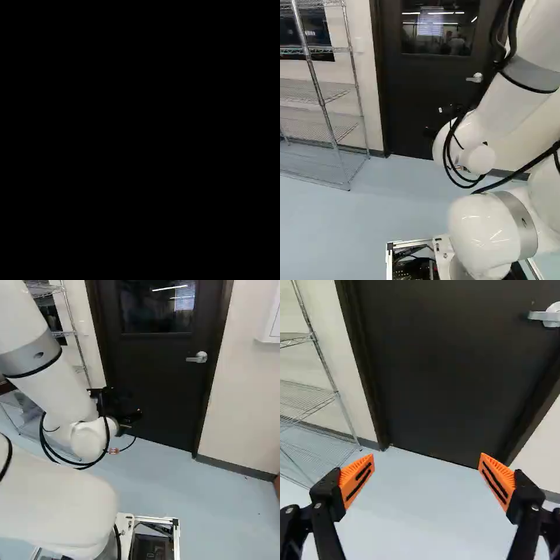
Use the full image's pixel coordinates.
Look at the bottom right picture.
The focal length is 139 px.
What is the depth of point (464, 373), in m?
0.708
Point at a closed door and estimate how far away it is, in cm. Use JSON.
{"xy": [454, 379], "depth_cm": 74.2}
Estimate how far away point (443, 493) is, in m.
1.044
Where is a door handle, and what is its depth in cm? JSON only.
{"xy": [552, 315], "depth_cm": 44.5}
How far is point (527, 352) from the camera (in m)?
0.581
